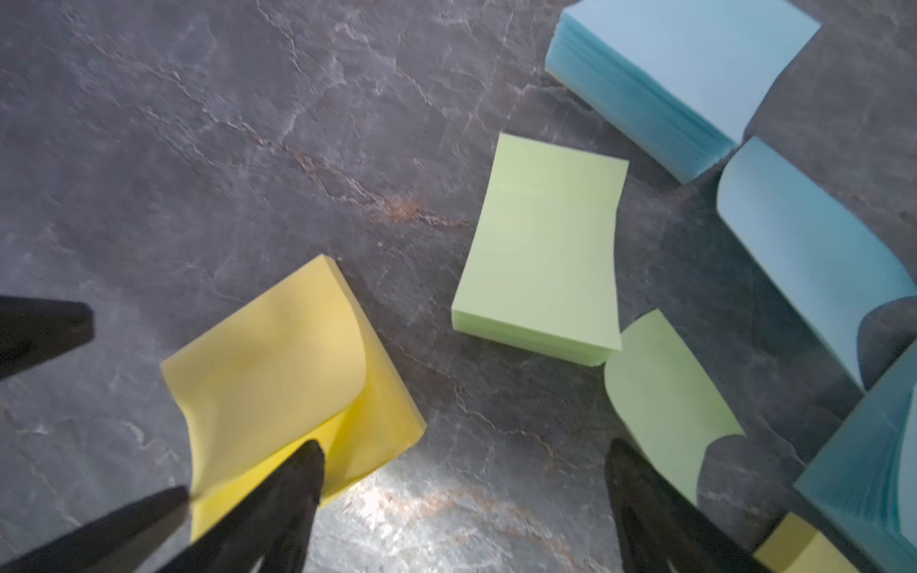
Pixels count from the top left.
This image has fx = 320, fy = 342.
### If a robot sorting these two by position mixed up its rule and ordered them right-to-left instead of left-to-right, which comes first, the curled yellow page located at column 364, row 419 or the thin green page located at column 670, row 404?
the thin green page

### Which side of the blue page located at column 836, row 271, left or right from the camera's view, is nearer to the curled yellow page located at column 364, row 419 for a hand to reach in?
left

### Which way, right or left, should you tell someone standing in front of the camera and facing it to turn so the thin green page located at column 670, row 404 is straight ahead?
left

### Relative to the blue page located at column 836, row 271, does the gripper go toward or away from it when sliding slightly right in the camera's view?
toward

